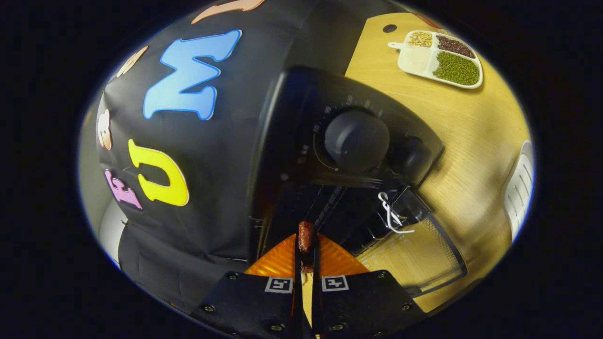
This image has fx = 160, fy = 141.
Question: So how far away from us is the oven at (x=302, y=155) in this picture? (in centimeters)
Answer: approx. 8.6 cm

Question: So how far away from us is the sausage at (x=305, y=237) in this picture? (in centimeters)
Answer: approx. 10.9 cm

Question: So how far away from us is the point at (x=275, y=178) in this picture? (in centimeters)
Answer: approx. 9.2 cm

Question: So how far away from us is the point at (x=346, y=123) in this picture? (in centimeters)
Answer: approx. 7.2 cm

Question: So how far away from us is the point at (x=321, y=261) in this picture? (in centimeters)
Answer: approx. 8.5 cm

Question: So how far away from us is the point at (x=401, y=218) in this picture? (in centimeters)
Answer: approx. 11.9 cm

